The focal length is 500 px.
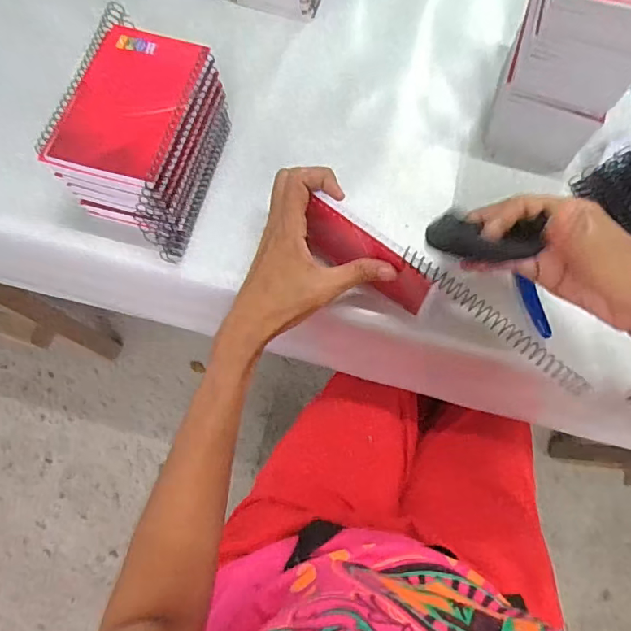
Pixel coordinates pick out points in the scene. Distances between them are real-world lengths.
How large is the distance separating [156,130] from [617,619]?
1.22 m

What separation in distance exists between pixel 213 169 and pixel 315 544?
1.119 feet

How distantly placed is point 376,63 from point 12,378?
1010mm

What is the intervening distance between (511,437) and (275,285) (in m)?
0.38

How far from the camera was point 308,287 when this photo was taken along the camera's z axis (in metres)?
0.37

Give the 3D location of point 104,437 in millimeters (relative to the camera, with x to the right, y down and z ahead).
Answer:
(-463, 269, 1084)

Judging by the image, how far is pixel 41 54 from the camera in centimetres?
48.0

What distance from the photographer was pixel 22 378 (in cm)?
109.1

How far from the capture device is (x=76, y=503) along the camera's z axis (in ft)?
3.40

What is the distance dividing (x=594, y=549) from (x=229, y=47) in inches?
45.78

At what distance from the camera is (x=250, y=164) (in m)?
0.46

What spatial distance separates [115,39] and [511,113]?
332 millimetres

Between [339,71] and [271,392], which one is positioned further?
[271,392]

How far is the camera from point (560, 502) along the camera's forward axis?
110.5cm

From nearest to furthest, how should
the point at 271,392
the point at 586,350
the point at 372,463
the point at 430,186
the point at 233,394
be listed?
the point at 233,394
the point at 586,350
the point at 430,186
the point at 372,463
the point at 271,392

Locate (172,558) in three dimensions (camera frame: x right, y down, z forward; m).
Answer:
(-0.094, 0.160, 0.325)

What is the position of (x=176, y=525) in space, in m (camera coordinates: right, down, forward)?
(-0.092, 0.139, 0.327)

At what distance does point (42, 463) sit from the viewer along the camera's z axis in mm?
1047

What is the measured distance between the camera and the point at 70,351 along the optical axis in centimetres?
111.5

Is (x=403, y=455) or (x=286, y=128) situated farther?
(x=403, y=455)

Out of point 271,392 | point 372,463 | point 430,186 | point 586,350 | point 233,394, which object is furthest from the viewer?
point 271,392

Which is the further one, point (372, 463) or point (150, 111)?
point (372, 463)

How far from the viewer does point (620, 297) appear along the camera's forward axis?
12.35 inches
